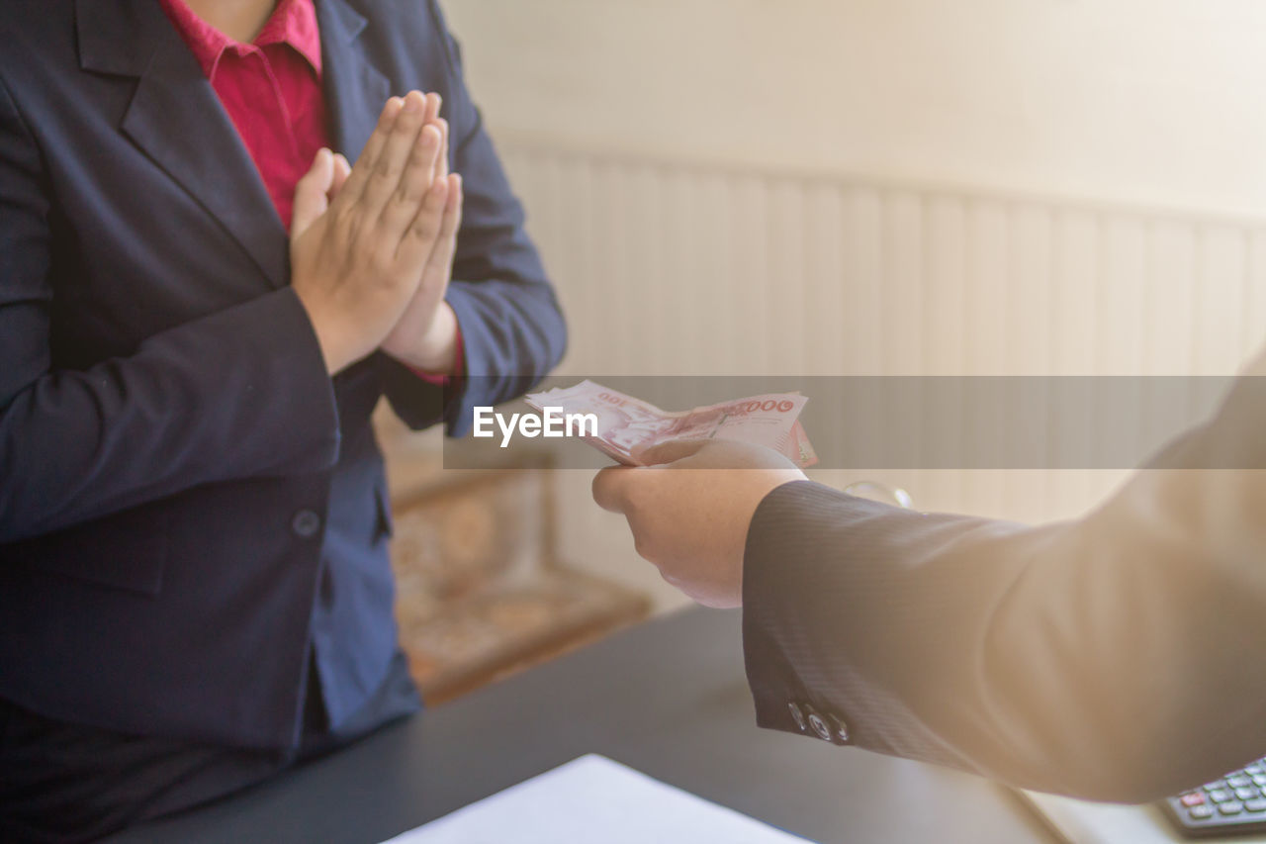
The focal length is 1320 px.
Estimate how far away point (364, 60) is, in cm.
73.5
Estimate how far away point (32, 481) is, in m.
0.66
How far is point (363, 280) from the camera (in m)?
0.70
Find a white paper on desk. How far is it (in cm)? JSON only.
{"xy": [592, 811], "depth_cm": 70.0}
